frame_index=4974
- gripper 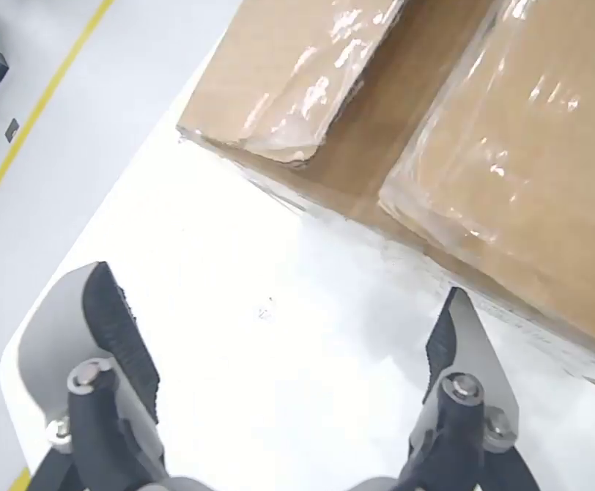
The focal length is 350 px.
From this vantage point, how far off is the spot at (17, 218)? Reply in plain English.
In this image, the depth of the spot at (17, 218) is roughly 1.66 metres.
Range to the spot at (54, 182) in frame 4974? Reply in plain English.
The camera sees the spot at (54, 182) in frame 4974 at a depth of 1.59 metres.
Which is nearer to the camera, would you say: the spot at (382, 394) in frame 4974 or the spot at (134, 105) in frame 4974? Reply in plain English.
Comparing how far the spot at (382, 394) in frame 4974 and the spot at (134, 105) in frame 4974 are from the camera, the nearer is the spot at (382, 394) in frame 4974.
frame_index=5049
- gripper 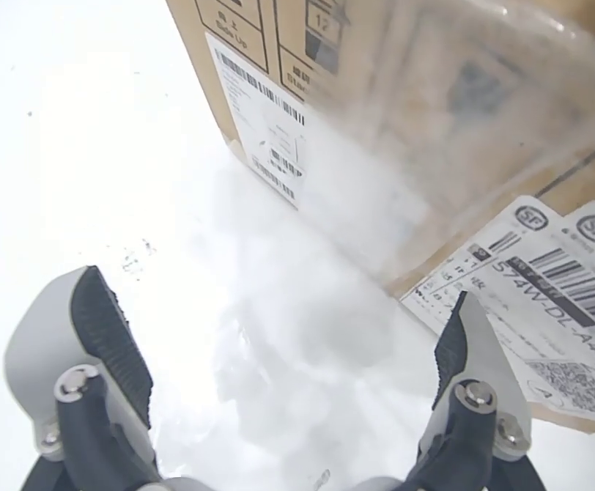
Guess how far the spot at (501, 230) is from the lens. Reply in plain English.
The depth of the spot at (501, 230) is 0.09 metres.
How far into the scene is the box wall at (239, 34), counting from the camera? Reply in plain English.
From where the picture was taken, the box wall at (239, 34) is about 0.11 metres away.
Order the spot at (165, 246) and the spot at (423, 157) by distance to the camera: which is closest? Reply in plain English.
Between the spot at (423, 157) and the spot at (165, 246), the nearer to the camera turns out to be the spot at (423, 157).
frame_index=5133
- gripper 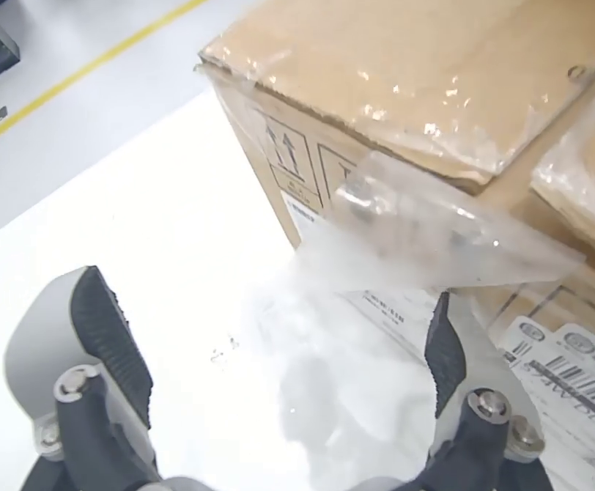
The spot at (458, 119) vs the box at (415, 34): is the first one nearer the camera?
Yes
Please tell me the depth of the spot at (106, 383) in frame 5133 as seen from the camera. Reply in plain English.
The spot at (106, 383) in frame 5133 sits 0.08 metres from the camera.
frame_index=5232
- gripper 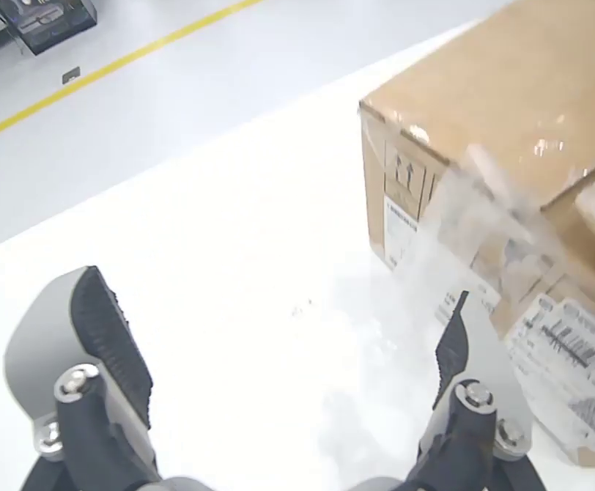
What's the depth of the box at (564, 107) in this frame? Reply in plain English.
Seen from the camera, the box at (564, 107) lies at a depth of 0.19 metres.
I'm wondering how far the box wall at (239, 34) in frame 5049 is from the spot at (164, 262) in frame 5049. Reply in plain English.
The straight-line distance between the spot at (164, 262) in frame 5049 and the box wall at (239, 34) in frame 5049 is 0.14 metres.
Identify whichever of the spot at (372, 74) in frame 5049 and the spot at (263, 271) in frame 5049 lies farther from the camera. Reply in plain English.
From the camera's viewpoint, the farther of the spot at (372, 74) in frame 5049 and the spot at (263, 271) in frame 5049 is the spot at (263, 271) in frame 5049.
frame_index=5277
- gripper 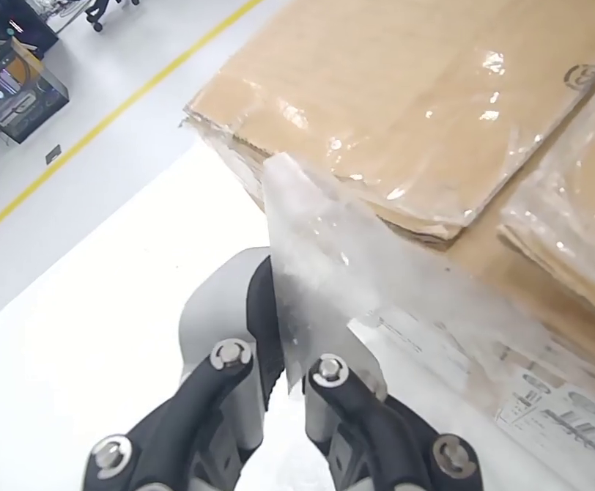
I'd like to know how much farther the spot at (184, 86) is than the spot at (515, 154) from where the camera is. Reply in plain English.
The spot at (184, 86) sits deeper in the scene than the spot at (515, 154), by 1.71 metres.
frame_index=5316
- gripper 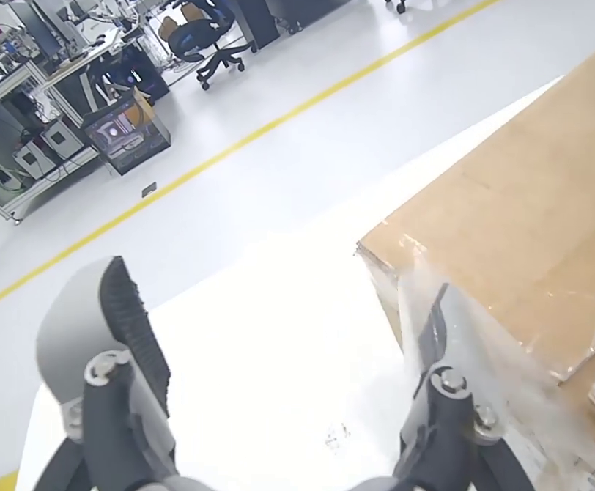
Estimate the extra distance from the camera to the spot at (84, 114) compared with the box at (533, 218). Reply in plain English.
The front-to-back separation from the box at (533, 218) back to the spot at (84, 114) is 2.50 metres.
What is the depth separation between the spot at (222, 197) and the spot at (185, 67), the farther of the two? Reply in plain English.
The difference in camera distance, the spot at (185, 67) minus the spot at (222, 197), is 2.16 metres.
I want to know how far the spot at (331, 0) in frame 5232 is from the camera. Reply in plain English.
The depth of the spot at (331, 0) in frame 5232 is 1.82 metres.
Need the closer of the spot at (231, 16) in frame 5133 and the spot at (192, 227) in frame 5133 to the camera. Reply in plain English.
Of the spot at (231, 16) in frame 5133 and the spot at (192, 227) in frame 5133, the lower depth value goes to the spot at (192, 227) in frame 5133.
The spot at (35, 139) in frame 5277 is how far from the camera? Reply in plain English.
The range from the camera to the spot at (35, 139) in frame 5277 is 2.23 metres.
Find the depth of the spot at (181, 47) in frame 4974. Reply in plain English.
The spot at (181, 47) in frame 4974 has a depth from the camera of 1.43 metres.
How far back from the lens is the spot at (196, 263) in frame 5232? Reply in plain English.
In camera coordinates, the spot at (196, 263) in frame 5232 has a depth of 0.38 metres.
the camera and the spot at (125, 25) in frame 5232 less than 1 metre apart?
No
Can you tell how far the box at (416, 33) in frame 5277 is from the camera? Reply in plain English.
The box at (416, 33) in frame 5277 is at a depth of 0.12 metres.
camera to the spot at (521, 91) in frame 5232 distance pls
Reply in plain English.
Measured from the camera, the spot at (521, 91) in frame 5232 is 0.20 metres away.
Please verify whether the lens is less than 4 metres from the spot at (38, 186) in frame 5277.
Yes
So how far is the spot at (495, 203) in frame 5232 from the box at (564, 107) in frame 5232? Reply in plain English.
The distance from the spot at (495, 203) in frame 5232 to the box at (564, 107) in frame 5232 is 0.07 metres.
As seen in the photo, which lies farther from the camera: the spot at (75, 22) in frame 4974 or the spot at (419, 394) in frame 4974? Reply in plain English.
Of the pair the spot at (75, 22) in frame 4974 and the spot at (419, 394) in frame 4974, the one farther out is the spot at (75, 22) in frame 4974.
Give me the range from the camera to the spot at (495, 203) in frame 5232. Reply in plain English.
Relative to the camera, the spot at (495, 203) in frame 5232 sits at a depth of 0.16 metres.
